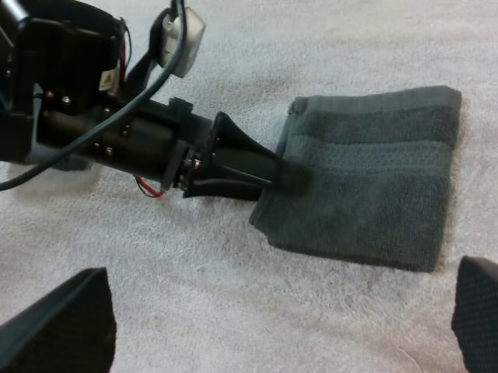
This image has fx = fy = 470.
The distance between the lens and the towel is 396 millimeters.
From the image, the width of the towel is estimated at 143 millimeters.
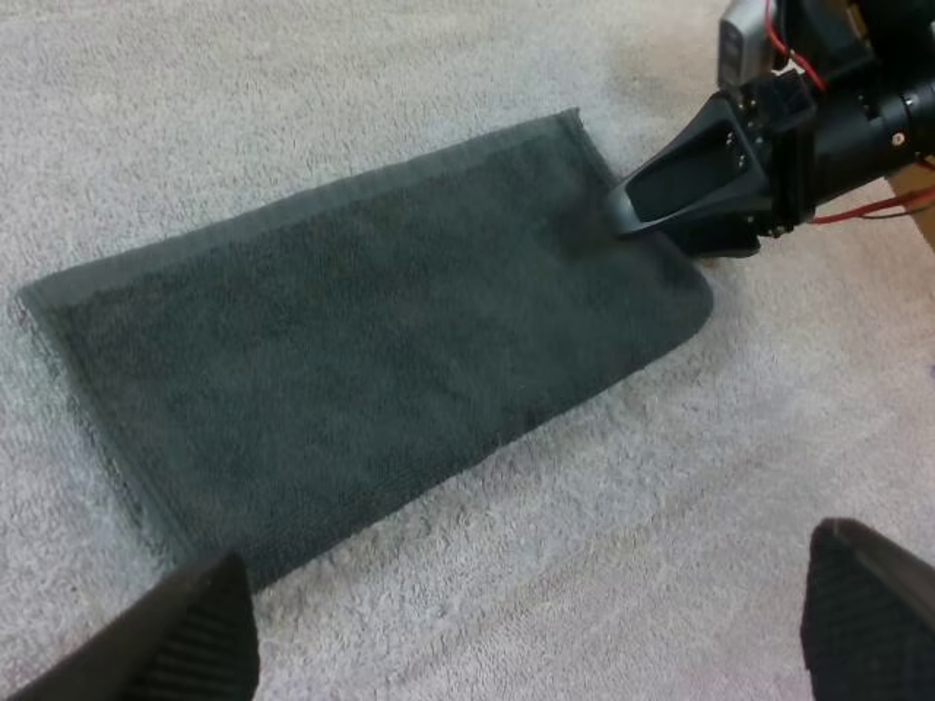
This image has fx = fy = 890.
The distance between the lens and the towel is 380 millimeters.
